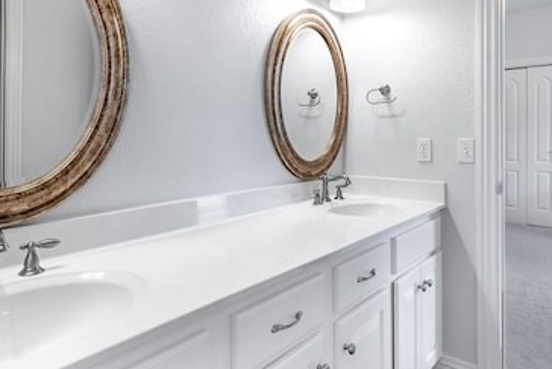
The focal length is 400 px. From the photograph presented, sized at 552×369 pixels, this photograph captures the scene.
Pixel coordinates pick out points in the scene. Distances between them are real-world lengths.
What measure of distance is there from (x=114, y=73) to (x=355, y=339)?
3.74ft

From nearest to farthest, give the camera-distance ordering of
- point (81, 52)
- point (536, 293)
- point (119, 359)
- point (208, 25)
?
1. point (119, 359)
2. point (81, 52)
3. point (208, 25)
4. point (536, 293)

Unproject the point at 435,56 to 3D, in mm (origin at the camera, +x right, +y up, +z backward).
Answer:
(781, 636, -1949)

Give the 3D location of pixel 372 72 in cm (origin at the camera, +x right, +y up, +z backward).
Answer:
(53, 63, -218)

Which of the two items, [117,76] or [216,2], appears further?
[216,2]

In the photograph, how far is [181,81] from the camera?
1.41m

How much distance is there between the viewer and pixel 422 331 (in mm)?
1847

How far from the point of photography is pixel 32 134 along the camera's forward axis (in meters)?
1.06

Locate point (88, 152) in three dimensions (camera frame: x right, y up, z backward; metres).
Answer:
(-0.55, 0.10, -1.16)

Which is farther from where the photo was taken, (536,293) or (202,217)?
(536,293)

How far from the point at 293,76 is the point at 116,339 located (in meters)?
1.49

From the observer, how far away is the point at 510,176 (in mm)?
5221

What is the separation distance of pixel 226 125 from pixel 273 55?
43cm

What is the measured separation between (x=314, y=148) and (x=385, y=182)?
0.43 m

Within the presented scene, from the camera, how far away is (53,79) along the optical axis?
3.58 ft

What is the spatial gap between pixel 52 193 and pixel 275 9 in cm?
125

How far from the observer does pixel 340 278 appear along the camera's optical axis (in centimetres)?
128

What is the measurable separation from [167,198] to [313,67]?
1057 millimetres

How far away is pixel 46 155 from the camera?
1083mm

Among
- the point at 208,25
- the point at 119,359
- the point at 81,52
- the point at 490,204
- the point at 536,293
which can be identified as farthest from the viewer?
the point at 536,293

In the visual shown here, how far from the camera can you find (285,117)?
6.18 ft

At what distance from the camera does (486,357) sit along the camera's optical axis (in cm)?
197

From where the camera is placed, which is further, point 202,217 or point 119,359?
point 202,217
